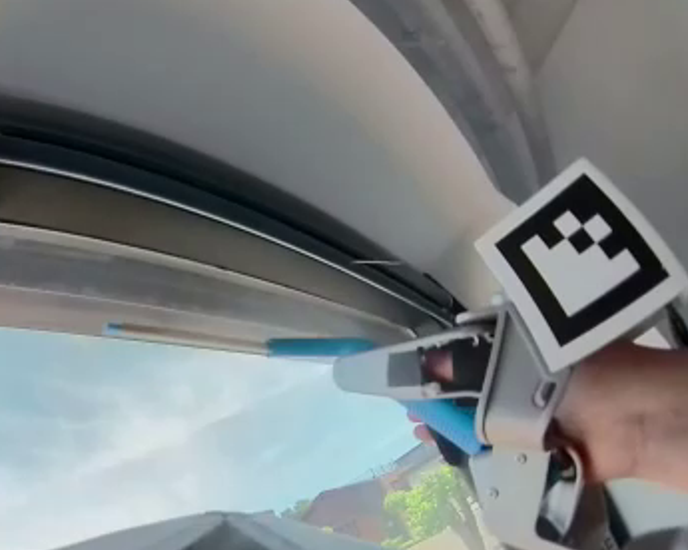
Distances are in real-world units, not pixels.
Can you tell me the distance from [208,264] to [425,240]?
1.705 feet

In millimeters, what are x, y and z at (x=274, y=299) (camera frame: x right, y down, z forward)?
(-100, 34, 441)

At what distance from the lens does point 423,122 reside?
533 mm

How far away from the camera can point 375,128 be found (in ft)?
1.593

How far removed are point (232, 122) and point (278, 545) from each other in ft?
1.342

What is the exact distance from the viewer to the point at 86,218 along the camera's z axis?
21.6cm

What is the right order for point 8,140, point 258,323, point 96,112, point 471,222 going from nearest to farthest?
point 8,140 → point 96,112 → point 258,323 → point 471,222

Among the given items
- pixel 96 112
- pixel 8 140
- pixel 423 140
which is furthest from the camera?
pixel 423 140

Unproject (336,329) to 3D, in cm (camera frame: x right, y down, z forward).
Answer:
(-1.2, 9.7, 55.6)

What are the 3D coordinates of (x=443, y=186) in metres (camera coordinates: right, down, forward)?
(0.201, -0.178, 0.653)

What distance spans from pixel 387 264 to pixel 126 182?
13.78 inches

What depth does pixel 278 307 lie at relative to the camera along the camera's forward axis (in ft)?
1.472

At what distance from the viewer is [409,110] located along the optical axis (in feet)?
1.654

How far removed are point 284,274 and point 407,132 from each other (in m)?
0.319

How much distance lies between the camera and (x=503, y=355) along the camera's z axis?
129 mm

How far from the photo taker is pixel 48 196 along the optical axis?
184mm

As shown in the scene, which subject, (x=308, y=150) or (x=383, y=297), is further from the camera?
(x=383, y=297)

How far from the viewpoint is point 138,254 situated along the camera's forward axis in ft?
0.887

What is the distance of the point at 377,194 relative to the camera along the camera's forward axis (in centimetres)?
56.3

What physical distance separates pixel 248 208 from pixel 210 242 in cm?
6.8

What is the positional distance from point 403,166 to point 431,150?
2.68 inches

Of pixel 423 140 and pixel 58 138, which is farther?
pixel 423 140

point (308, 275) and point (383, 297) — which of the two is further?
point (383, 297)
